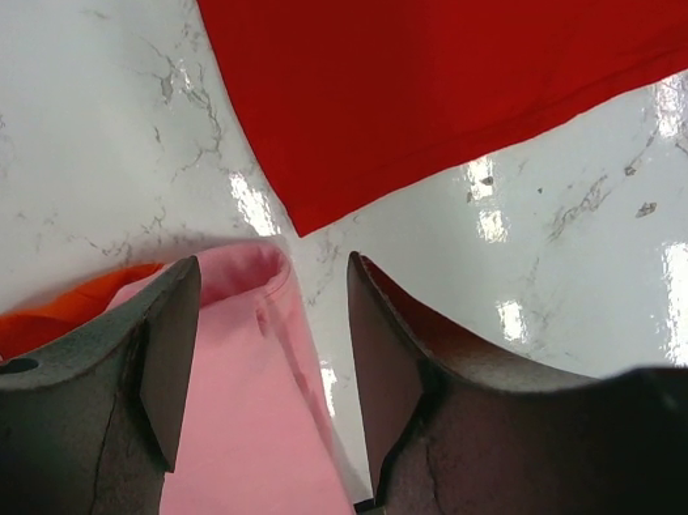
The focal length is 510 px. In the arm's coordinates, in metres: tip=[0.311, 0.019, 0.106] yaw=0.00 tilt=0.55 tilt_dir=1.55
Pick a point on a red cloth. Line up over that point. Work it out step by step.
Red cloth: at (402, 32)
Where the gripper would land: (270, 178)
Error right in the image ~ 0.056 m
Error up in the image ~ 0.065 m
Image right, in the arm's axes = (cos(yaw), sin(yaw)) = (cos(0.00), sin(0.00)) = (1.000, 0.000)
Image up, in the arm's axes = (-sin(yaw), cos(yaw)) = (0.000, 1.000)
Move = error right * image right + error up * image up = 0.056 * (1.000, 0.000) + 0.065 * (0.000, 1.000) = (0.056, 0.065) m
New position = tip + move = (0.311, 0.019) + (0.056, 0.065) = (0.367, 0.084) m
Length of the move = sqrt(0.056**2 + 0.065**2) = 0.086 m
Lined up before moving (within 0.02 m)? 0.086 >= 0.02, so no
